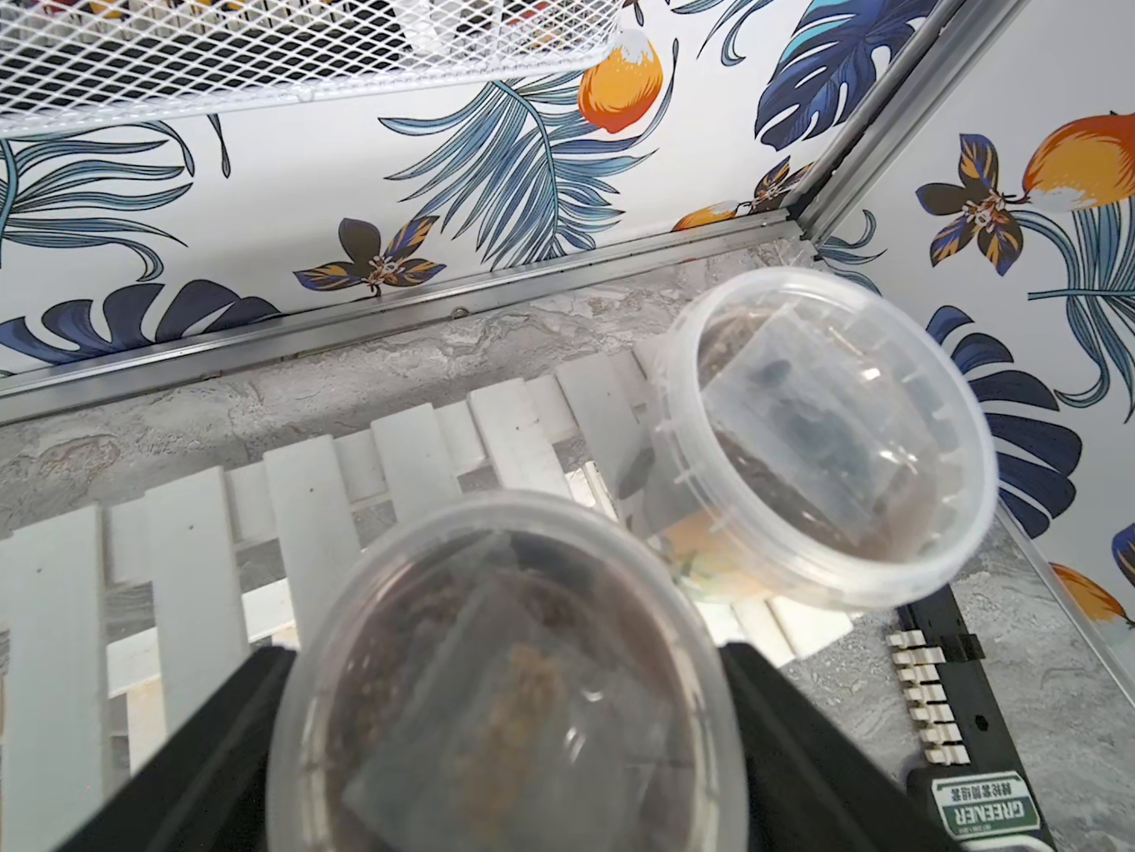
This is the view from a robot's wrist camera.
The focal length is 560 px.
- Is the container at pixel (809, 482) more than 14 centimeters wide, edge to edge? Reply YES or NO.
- NO
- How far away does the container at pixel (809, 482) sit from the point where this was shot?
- 4.4 inches
